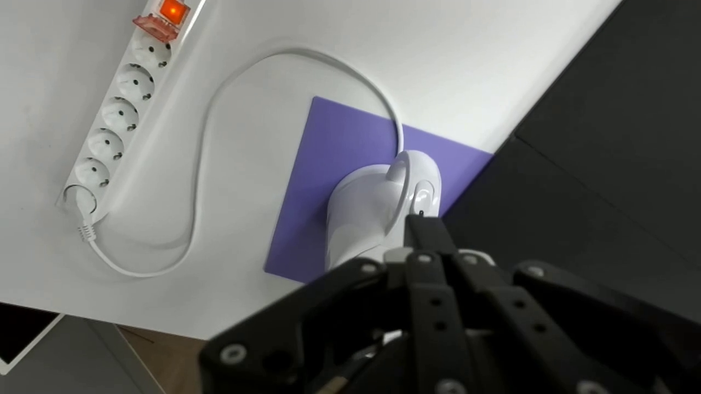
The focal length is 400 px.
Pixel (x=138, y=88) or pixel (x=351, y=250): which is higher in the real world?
pixel (x=351, y=250)
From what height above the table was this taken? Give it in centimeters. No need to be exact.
approximately 48 cm
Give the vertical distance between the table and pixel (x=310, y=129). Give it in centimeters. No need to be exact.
approximately 0 cm
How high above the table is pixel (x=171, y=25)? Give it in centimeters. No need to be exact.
approximately 4 cm
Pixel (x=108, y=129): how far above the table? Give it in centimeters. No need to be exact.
approximately 3 cm
